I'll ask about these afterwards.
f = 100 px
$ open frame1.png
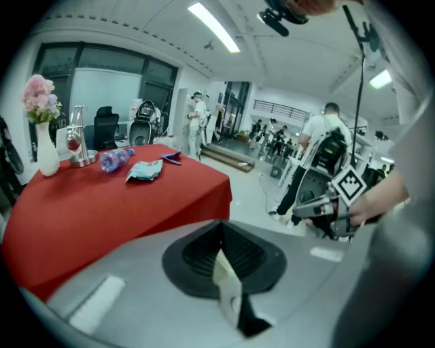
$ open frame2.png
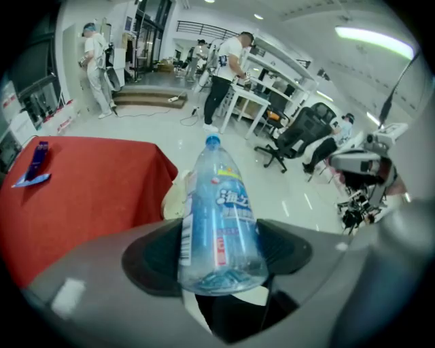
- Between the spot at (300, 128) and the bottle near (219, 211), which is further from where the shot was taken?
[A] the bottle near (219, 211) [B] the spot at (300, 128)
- [B]
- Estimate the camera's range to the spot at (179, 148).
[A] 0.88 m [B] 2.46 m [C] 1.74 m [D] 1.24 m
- [D]
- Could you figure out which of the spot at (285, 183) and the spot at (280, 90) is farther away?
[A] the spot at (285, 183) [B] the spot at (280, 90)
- [B]
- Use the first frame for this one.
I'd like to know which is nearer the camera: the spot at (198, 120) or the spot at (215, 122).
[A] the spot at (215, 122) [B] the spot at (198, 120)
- [B]
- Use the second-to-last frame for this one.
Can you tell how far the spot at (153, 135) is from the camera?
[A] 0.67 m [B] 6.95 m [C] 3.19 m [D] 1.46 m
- [D]
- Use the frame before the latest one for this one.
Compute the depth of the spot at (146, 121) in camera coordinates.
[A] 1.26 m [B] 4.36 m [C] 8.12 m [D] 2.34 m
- [A]
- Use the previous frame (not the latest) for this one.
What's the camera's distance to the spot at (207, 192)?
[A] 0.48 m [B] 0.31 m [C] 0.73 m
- [B]
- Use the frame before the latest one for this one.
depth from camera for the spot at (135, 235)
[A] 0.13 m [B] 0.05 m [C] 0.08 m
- [A]
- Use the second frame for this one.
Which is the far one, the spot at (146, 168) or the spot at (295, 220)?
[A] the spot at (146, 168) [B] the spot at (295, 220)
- [B]
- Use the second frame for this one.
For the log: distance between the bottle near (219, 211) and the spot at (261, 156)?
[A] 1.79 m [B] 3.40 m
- [A]
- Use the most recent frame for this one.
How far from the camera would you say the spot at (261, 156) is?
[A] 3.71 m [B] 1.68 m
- [B]
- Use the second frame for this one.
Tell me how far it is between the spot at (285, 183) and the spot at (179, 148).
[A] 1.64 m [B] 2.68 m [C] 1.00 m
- [A]
